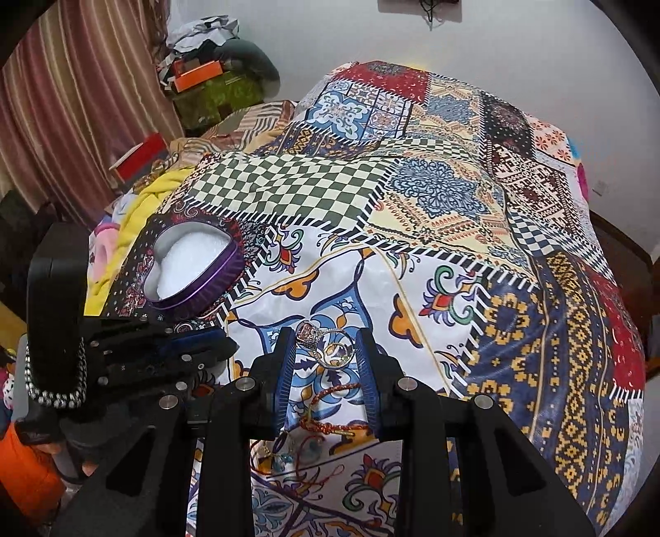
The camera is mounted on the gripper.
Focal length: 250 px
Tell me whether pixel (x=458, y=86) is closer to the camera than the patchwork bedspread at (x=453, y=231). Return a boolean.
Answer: false
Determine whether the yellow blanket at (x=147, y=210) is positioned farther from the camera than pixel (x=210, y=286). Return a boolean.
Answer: true
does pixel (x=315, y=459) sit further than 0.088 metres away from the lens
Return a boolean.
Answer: true
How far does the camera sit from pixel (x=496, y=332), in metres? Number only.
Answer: 0.156
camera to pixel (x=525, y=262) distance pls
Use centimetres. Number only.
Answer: 18.3
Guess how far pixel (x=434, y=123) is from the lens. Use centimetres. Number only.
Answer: 43.1
